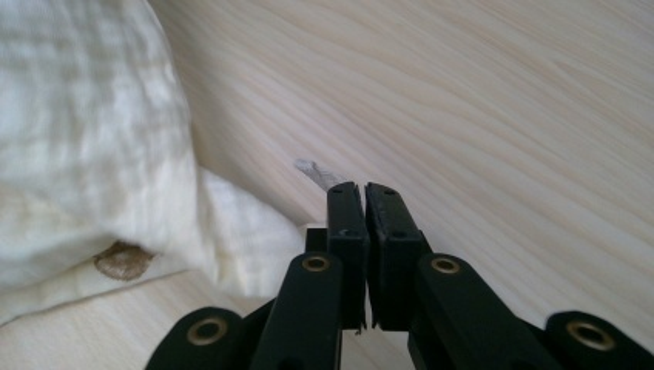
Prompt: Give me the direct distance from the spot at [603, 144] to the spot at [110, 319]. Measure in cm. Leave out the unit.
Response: 23.1

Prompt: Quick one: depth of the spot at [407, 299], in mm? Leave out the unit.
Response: 77

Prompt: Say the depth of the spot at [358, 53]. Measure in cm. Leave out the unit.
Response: 17.9

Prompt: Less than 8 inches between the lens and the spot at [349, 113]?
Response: yes

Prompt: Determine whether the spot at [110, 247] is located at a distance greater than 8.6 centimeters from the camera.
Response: yes

